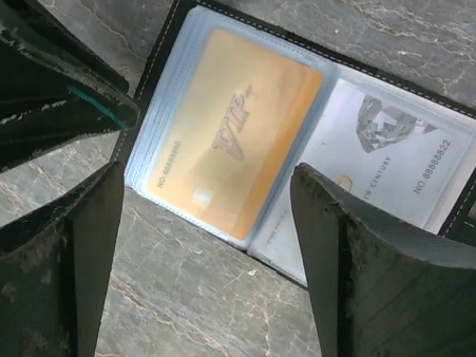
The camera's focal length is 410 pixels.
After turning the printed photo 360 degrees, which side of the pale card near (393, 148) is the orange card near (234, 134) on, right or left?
left
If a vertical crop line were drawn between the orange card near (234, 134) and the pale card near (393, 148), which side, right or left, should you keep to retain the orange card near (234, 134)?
left
